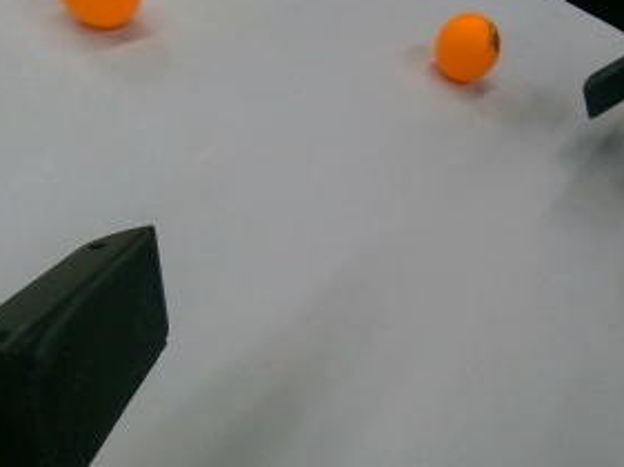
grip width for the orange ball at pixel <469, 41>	3.7 centimeters.
